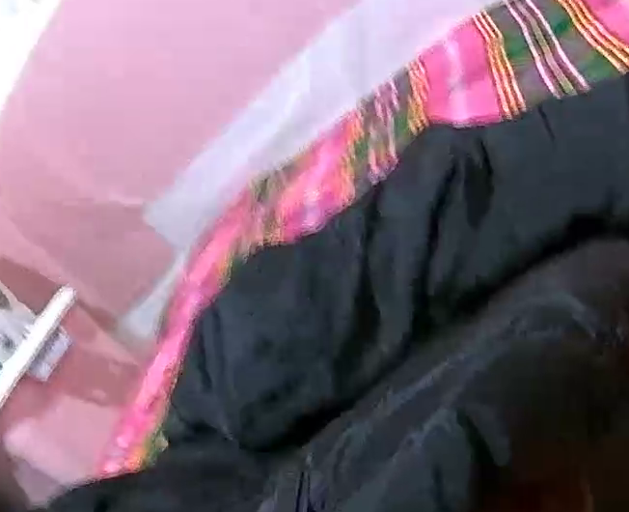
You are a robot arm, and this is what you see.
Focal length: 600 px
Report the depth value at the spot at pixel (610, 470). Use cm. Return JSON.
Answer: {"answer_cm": 23.3}
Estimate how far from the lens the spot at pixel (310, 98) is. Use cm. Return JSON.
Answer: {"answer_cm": 111.2}
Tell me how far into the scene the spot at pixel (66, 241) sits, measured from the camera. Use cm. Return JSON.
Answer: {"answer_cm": 149.3}
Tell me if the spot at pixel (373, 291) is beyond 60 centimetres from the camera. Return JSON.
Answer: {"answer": false}
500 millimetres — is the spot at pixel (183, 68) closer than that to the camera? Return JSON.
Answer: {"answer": false}
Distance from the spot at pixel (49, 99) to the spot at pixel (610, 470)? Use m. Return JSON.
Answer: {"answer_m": 1.324}
